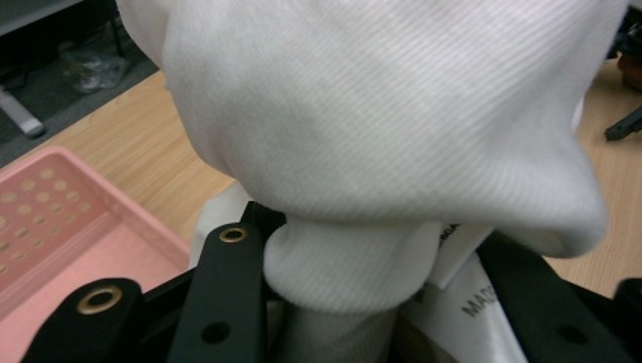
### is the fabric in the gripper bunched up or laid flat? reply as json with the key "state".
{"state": "bunched up"}

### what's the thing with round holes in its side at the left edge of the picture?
it's a pink plastic basket.

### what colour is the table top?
it's a light wood brown.

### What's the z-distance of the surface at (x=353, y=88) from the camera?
around 50 mm

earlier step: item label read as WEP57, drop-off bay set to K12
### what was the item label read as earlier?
the item label was read as WEP57.

